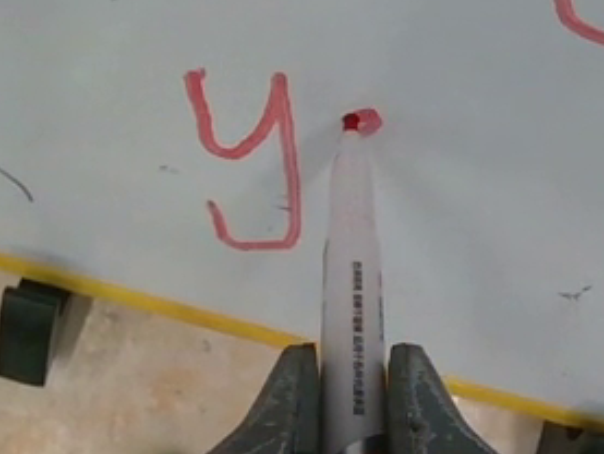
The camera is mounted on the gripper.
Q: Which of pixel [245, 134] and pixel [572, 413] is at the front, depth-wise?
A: Pixel [245, 134]
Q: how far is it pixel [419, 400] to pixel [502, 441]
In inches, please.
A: 7.0in
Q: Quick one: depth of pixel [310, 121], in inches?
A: 7.7in
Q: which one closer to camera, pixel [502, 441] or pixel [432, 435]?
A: Pixel [432, 435]
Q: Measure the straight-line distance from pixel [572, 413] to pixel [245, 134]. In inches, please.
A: 4.8in
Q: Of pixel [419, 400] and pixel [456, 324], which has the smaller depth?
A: Pixel [419, 400]
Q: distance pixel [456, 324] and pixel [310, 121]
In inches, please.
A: 2.7in
